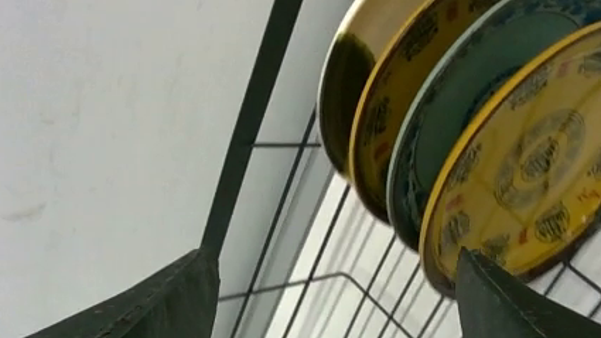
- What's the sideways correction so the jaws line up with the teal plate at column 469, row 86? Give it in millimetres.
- 51 millimetres to the right
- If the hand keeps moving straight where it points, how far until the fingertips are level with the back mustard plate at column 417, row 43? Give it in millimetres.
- 108 millimetres
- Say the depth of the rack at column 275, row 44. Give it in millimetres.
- 260 millimetres
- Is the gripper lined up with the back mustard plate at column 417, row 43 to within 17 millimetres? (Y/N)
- N
